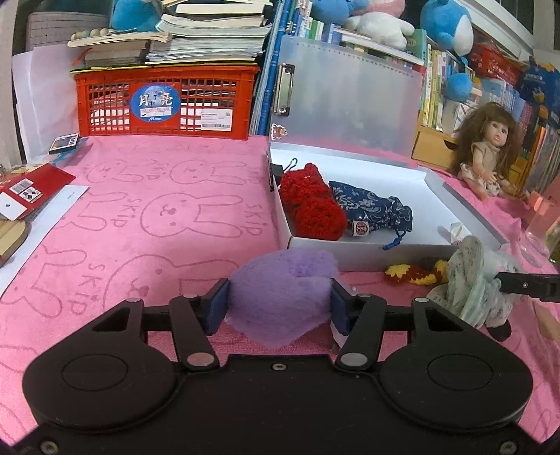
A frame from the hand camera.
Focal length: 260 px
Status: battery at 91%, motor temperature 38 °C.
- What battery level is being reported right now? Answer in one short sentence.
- The battery is at 91%.
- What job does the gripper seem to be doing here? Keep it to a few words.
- Picking up a soft toy
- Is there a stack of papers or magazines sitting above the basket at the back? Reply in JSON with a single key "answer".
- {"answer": "yes"}
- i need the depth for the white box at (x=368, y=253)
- 0.207 metres
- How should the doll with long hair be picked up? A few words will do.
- Gently, around its body
